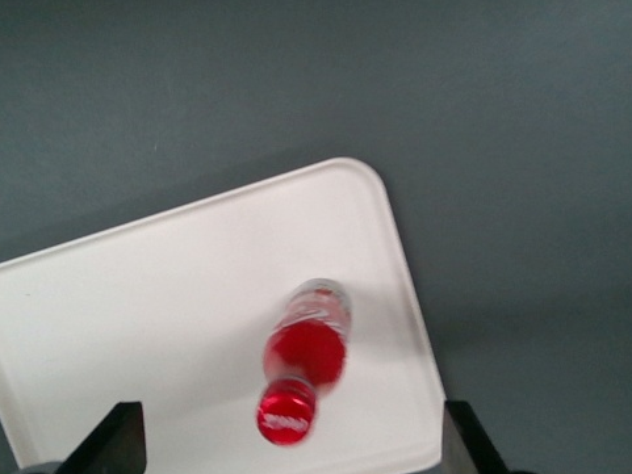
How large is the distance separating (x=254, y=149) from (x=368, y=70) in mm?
105

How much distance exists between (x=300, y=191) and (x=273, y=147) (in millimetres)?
39

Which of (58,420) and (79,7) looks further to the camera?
(58,420)

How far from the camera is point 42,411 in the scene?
42.9 centimetres

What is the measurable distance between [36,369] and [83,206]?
0.146m

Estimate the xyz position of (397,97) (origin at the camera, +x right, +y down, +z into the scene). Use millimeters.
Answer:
(61, -105, 380)

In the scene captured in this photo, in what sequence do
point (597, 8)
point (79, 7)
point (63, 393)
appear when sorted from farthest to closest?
point (63, 393)
point (79, 7)
point (597, 8)

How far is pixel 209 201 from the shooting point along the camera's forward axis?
1.300ft

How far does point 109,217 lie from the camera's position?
407 mm

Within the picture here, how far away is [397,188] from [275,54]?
13.7cm

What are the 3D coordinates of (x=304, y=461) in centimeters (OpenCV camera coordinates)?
(-1.0, 18.8, 42.1)

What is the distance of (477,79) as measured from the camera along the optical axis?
37.4cm

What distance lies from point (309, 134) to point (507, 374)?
24.8 cm

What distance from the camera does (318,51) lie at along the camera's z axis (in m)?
0.379

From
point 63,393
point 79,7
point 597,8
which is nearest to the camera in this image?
point 597,8

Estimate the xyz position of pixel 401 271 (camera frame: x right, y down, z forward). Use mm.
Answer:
(66, 27, 394)

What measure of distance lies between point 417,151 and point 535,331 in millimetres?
170

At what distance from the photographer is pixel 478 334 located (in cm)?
40.1

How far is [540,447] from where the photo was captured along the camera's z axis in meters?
0.410

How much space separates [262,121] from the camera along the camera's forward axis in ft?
1.275

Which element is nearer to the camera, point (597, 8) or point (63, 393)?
point (597, 8)

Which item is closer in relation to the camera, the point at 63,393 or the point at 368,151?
the point at 368,151

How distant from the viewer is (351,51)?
1.238 ft
